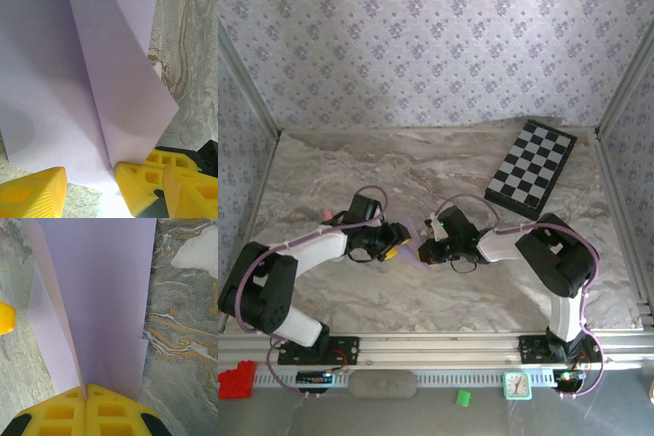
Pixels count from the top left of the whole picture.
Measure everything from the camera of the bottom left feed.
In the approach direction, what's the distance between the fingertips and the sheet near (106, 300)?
2.3 cm.
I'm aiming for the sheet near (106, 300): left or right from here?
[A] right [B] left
A
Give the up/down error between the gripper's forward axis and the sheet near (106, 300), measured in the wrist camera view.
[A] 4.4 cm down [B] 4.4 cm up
B
